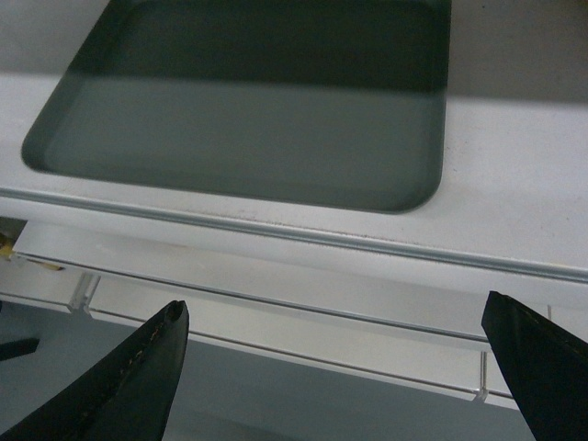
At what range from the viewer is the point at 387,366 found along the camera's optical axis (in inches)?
27.39

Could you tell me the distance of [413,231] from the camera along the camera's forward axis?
9.77 inches

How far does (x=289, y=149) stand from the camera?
292 mm

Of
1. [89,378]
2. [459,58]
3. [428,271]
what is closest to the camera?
[89,378]

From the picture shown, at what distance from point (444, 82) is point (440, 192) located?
97 millimetres

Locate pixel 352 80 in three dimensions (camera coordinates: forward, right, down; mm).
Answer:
(315, 45, -126)

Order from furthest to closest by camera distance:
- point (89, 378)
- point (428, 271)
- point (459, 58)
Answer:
point (459, 58) > point (428, 271) > point (89, 378)

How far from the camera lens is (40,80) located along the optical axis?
38.8 centimetres

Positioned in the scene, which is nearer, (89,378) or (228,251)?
(89,378)

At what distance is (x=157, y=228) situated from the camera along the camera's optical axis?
0.285 meters

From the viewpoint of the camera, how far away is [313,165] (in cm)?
28.1

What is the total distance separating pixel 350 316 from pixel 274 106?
0.327 meters

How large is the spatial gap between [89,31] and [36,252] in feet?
1.448

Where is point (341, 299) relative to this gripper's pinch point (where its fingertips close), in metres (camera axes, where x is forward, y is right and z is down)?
(0.425, 0.050, 0.083)

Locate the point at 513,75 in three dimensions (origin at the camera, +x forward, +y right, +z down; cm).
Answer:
(29.6, 17.3, -12.2)

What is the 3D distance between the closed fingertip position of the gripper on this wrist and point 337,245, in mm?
154

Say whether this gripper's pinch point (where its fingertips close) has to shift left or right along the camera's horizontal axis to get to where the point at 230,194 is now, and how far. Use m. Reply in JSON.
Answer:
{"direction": "left", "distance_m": 0.062}

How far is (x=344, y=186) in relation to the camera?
26.8cm

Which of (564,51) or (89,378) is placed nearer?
(89,378)

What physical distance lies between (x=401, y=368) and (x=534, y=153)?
0.528 metres

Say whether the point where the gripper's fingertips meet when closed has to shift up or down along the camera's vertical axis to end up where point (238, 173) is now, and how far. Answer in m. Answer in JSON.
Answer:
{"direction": "up", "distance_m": 0.064}

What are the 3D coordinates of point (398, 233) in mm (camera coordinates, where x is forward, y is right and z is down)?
(248, 66, 5)

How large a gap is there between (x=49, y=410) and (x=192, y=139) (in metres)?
0.276

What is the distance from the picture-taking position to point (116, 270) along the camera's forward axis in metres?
0.626

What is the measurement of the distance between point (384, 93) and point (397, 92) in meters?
0.010

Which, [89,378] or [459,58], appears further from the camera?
[459,58]

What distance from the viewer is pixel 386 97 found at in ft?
0.987
